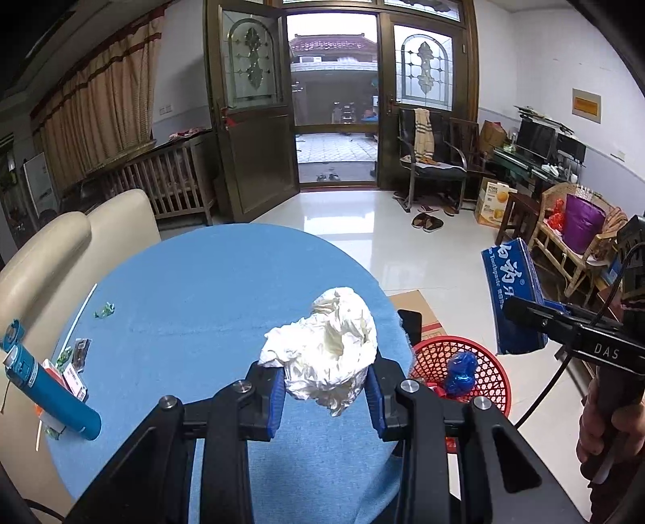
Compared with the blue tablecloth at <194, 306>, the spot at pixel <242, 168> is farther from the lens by 4.5 feet.
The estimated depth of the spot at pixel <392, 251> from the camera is 5.6 feet.
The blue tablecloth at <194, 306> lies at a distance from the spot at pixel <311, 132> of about 8.1 feet.
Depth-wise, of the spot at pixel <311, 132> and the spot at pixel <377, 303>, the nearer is the spot at pixel <377, 303>.
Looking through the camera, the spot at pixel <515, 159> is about 5.2 feet away.
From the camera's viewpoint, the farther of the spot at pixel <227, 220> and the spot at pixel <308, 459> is the spot at pixel <227, 220>.
